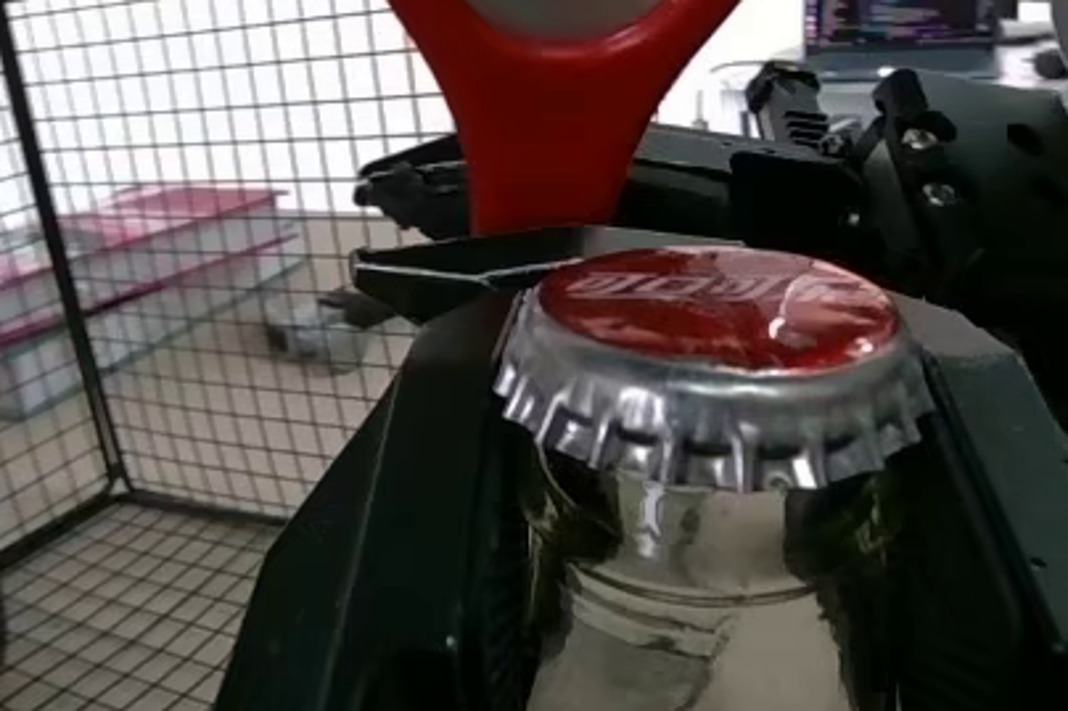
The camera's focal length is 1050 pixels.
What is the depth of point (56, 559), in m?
0.397
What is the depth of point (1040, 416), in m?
0.070
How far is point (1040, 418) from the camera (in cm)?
7.0
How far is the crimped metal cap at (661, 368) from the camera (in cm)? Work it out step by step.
True size ≈ 2.8 cm
Endpoints: (500, 368), (918, 368)
Apparent size = 918 - 500 = 418 px
Depth = focal length × true size / apparent size = 1050 × 2.8 / 418 = 7.0 cm
